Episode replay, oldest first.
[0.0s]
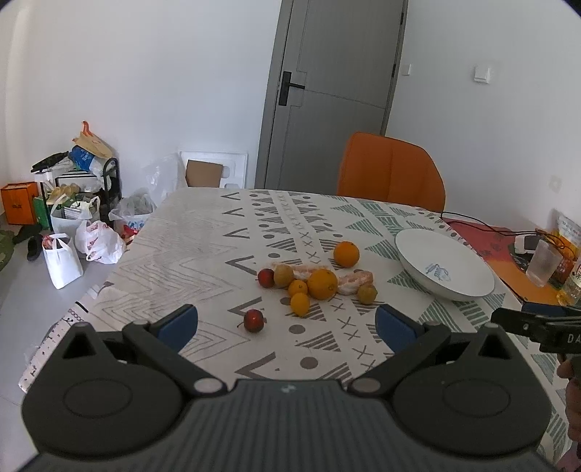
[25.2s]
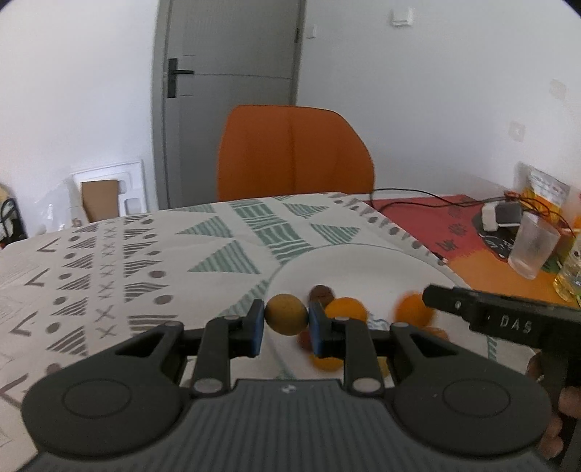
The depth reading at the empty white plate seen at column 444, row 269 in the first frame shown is 448 mm.
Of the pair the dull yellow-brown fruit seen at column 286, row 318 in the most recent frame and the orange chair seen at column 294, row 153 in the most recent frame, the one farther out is the orange chair.
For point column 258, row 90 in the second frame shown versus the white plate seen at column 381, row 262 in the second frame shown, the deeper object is point column 258, row 90 in the second frame shown.
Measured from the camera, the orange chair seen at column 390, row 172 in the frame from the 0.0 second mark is 964 mm away.
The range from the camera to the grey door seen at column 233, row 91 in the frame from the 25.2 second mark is 1396 mm.
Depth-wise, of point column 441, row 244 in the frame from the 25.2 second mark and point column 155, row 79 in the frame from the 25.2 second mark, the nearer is point column 441, row 244 in the frame from the 25.2 second mark.
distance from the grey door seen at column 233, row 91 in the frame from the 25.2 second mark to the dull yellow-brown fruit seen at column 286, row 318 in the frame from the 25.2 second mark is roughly 1604 mm
